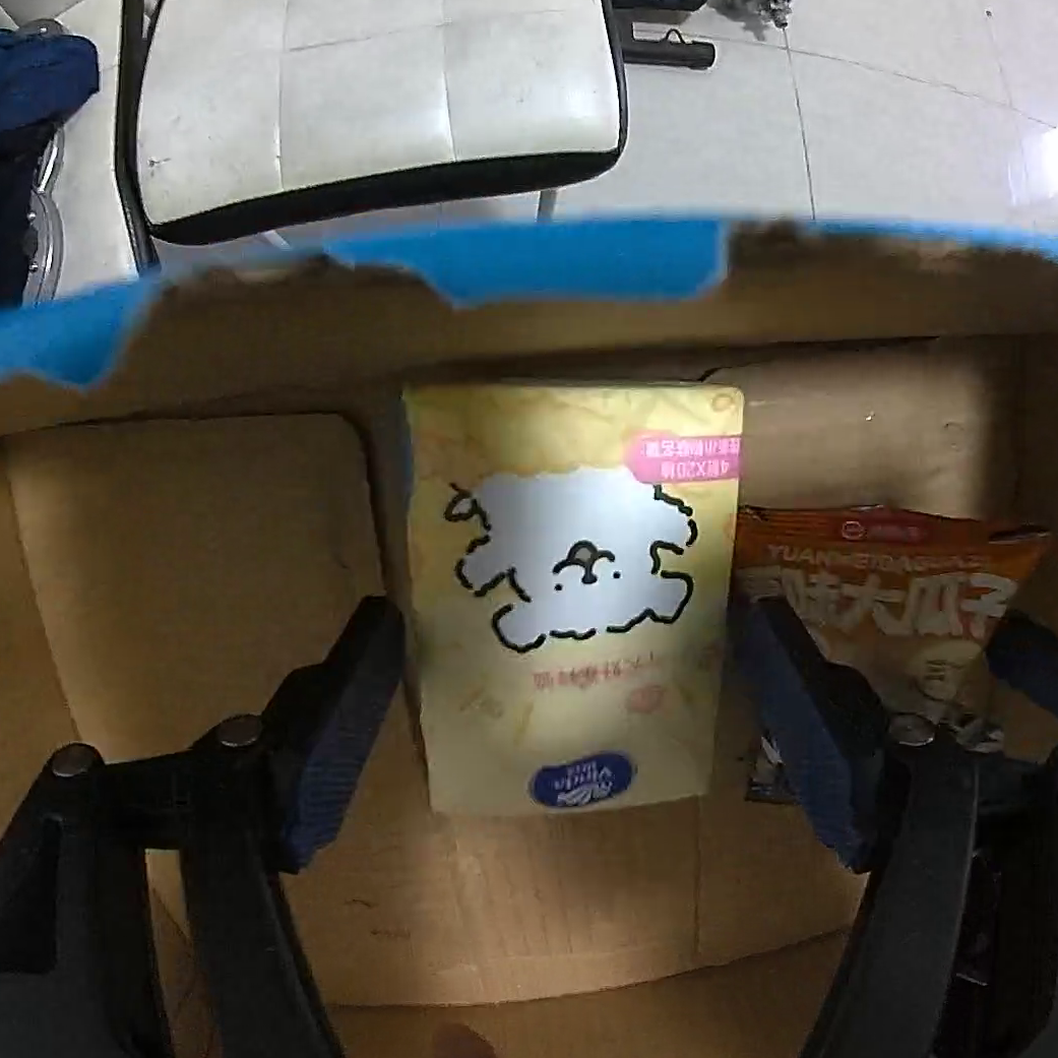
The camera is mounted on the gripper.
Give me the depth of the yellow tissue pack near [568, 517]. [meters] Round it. About 0.10 m from the camera.
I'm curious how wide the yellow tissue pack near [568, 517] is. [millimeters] It measures about 57 mm.
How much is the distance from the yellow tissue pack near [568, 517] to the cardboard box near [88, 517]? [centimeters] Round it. Close to 13 cm.
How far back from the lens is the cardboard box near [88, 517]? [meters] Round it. Roughly 0.13 m.
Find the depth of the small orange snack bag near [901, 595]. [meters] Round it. Approximately 0.11 m.
